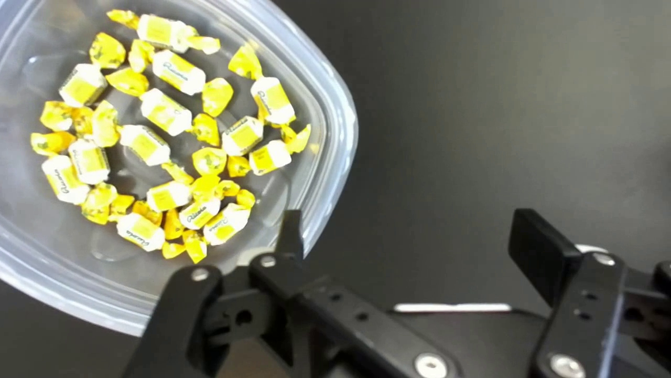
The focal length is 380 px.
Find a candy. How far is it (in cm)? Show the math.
Position in the image: (87, 154)
Endpoints: (81, 139), (99, 183)
Span in the image = sqrt((99 - 81)^2 + (183 - 139)^2) = 48 px
Real span: about 2.5 cm
Distance = focal length * real span / span in the image = 380 * 2.5 / 48 = 19.8 cm
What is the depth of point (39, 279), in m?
0.18
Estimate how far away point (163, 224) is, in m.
0.23
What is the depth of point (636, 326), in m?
0.12
